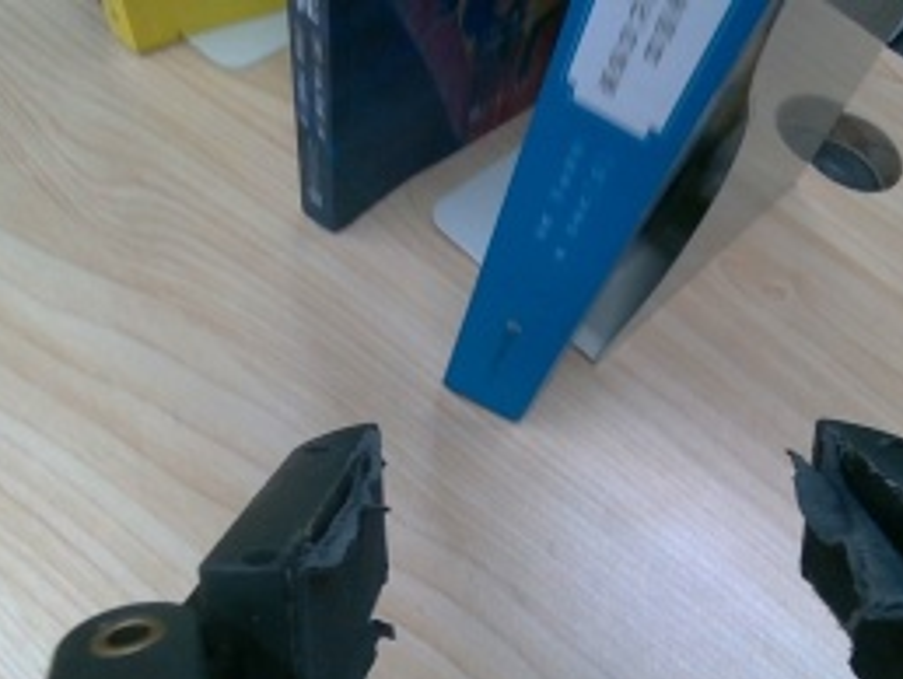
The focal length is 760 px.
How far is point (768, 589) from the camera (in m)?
0.23
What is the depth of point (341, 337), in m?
0.25
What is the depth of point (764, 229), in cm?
30.3
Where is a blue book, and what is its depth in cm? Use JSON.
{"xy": [645, 50], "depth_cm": 12.3}
